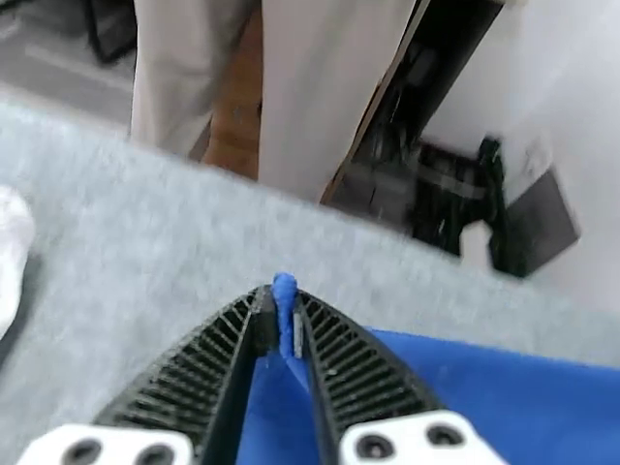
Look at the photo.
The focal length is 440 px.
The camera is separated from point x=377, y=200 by 1276 mm.
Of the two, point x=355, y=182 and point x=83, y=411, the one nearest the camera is point x=83, y=411.
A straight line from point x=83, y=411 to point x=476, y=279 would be 314 mm long.
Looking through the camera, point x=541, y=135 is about 1107 mm away.
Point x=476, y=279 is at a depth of 386 mm.
